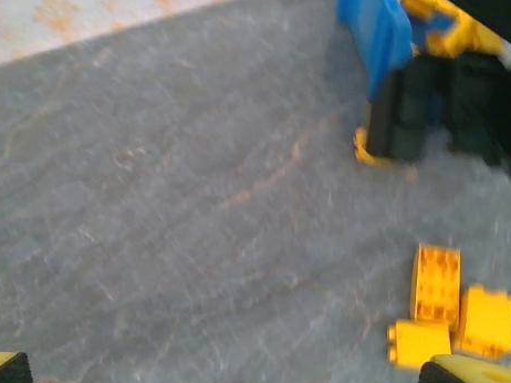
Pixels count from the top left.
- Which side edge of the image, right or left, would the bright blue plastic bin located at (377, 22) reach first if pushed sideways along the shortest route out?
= right
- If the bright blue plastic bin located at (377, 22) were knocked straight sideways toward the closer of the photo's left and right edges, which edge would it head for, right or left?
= right
